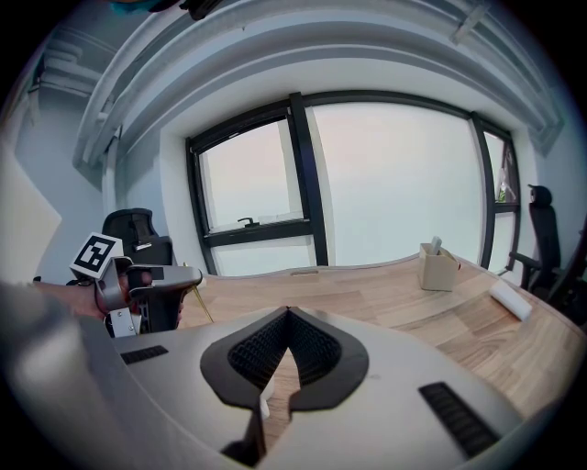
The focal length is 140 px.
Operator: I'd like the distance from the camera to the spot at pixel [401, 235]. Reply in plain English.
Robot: Close to 32.3 inches.
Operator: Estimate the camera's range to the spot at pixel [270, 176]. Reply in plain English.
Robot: Looks like 34.7 inches.
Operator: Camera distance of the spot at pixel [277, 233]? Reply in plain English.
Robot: It's 35.5 inches away.
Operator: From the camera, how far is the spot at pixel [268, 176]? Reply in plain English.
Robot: The depth is 34.8 inches.
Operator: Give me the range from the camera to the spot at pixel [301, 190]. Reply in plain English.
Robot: Its depth is about 32.5 inches.
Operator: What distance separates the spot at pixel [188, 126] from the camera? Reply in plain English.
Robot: The camera is 27.4 inches from the spot at pixel [188, 126].
